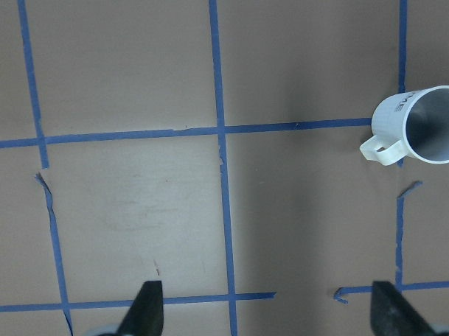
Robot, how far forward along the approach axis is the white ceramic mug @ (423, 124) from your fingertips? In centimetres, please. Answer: Roughly 30.3 cm.
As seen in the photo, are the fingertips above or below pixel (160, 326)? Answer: Above.
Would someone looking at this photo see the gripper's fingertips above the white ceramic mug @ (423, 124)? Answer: No.
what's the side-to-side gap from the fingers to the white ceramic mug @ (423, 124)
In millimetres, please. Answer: Right by 230 mm.
